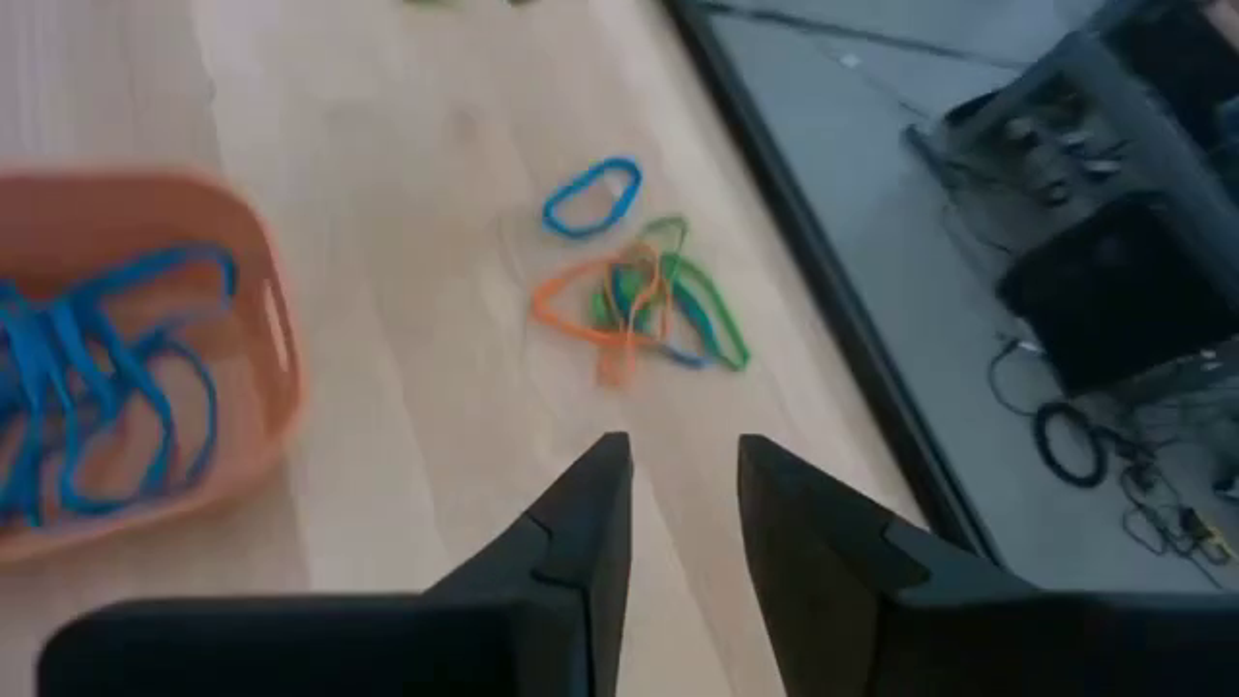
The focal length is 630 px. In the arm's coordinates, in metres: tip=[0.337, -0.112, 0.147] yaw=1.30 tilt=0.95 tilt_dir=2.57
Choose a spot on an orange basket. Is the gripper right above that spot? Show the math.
Orange basket: at (84, 221)
Where the gripper would land: (487, 598)
Offset right in the picture ~ -0.154 m
Offset up in the picture ~ 0.100 m
Picture right, in the arm's axes = (cos(yaw), sin(yaw)) = (cos(1.30), sin(1.30)) = (0.267, 0.964)
Picture up, in the arm's axes = (-sin(yaw), cos(yaw)) = (-0.964, 0.267)
Move = offset right * picture right + offset up * picture up = -0.154 * (0.267, 0.964) + 0.100 * (-0.964, 0.267) = (-0.138, -0.122) m
Goal = tip + move = (0.337, -0.112) + (-0.138, -0.122) = (0.199, -0.234) m
Length of the move = sqrt((-0.138)**2 + (-0.122)**2) = 0.184 m
Lined up (within 0.02 m)? 0.184 >= 0.02, so no
